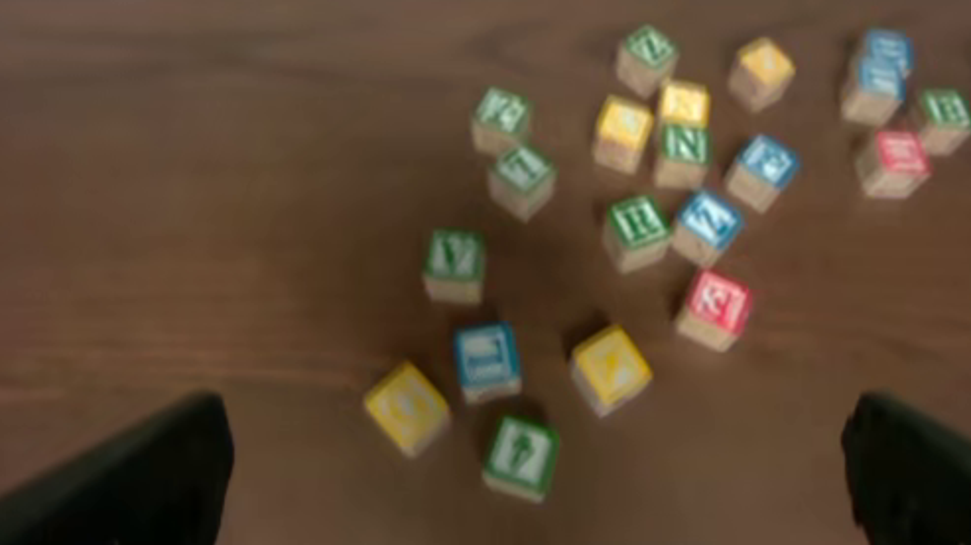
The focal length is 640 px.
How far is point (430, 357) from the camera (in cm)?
36.5
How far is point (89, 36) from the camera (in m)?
0.480
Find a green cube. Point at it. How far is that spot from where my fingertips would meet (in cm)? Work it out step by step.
Where the fingertips would meet: pixel (526, 429), depth ≈ 9.5 cm
Green cube: pixel (518, 453), depth ≈ 31.2 cm
Forward = object depth − fingertip depth = 31.2 − 9.5 = 21.7 cm
Right of the fingertips ≈ -0.6 cm
Down from the fingertips ≈ 8.9 cm
Distance = √(forward² + right² + down²) = √(21.7² + (-0.6)² + 8.9²) = 23.5 cm
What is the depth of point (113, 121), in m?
0.441
